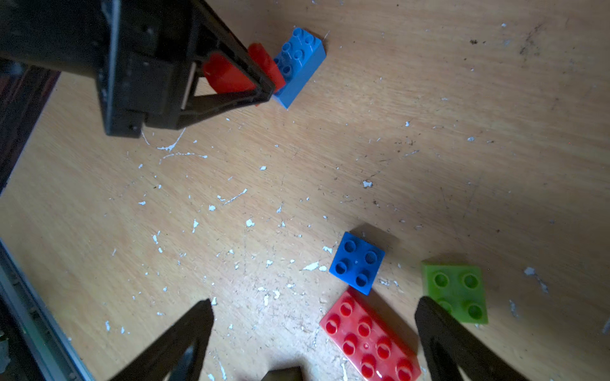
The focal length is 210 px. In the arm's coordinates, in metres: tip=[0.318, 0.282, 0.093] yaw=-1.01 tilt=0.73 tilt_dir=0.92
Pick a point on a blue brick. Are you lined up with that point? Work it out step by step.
Blue brick: at (356, 262)
Where the gripper would land if lowered straight down: (335, 282)
Offset right in the picture ~ 0.015 m
Offset up in the picture ~ 0.013 m
Picture right, in the arm's axes = (cos(yaw), sin(yaw)) = (cos(-1.01), sin(-1.01)) = (0.532, -0.847)
Picture up, in the arm's axes = (-sin(yaw), cos(yaw)) = (0.847, 0.532)
Move = offset right * picture right + offset up * picture up = 0.015 * (0.532, -0.847) + 0.013 * (0.847, 0.532) = (0.019, -0.006) m
Goal = tip + move = (0.318, 0.282) + (0.019, -0.006) = (0.337, 0.276) m
Length of the move = sqrt(0.019**2 + (-0.006)**2) = 0.01992 m
Lined up (within 0.02 m)? 0.01992 < 0.02, so yes
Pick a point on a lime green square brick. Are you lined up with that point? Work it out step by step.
Lime green square brick: at (452, 282)
Where the gripper would land if lowered straight down: (335, 282)
Offset right in the picture ~ 0.075 m
Offset up in the picture ~ 0.004 m
Picture right, in the arm's axes = (cos(yaw), sin(yaw)) = (cos(-1.01), sin(-1.01)) = (0.532, -0.847)
Picture up, in the arm's axes = (-sin(yaw), cos(yaw)) = (0.847, 0.532)
Move = offset right * picture right + offset up * picture up = 0.075 * (0.532, -0.847) + 0.004 * (0.847, 0.532) = (0.043, -0.061) m
Goal = tip + move = (0.318, 0.282) + (0.043, -0.061) = (0.361, 0.221) m
Length of the move = sqrt(0.043**2 + (-0.061)**2) = 0.075 m
Lined up (within 0.02 m)? 0.075 >= 0.02, so no
